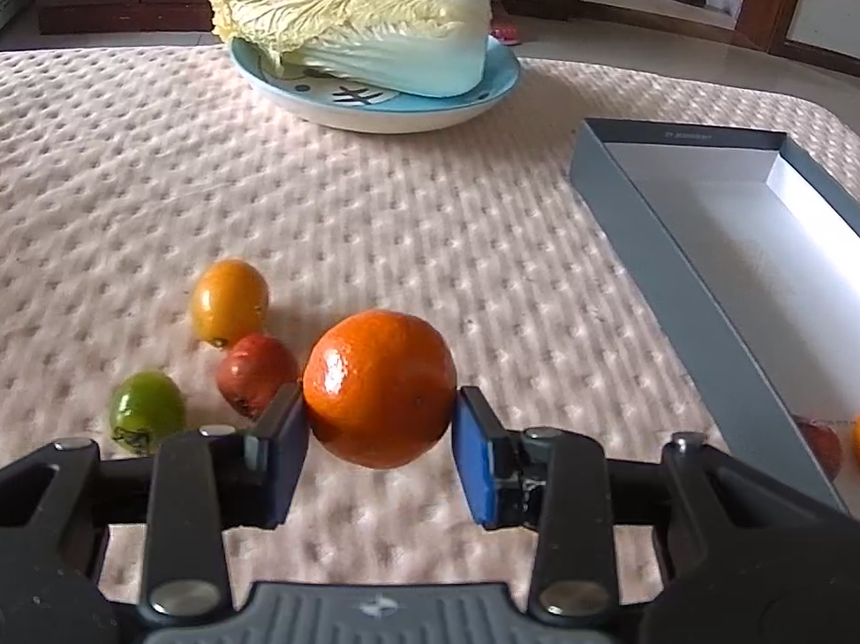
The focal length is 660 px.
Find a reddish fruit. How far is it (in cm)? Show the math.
Location: (256, 370)
Endpoints: (221, 394), (292, 353)
Span in pixels = sqrt((292 - 221)**2 + (394 - 353)**2) = 82 px
Real span ~ 3.0 cm
Distance from the camera = focal length * real span / span in pixels = 660 * 3.0 / 82 = 24.1 cm
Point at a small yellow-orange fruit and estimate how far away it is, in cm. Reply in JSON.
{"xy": [230, 300], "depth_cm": 25.1}
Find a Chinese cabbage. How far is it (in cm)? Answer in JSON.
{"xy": [358, 26], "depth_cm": 40.9}
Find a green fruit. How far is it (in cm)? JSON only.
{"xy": [146, 412], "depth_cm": 21.0}
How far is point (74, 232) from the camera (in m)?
0.312
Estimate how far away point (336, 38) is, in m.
0.414
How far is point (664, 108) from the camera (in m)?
0.501
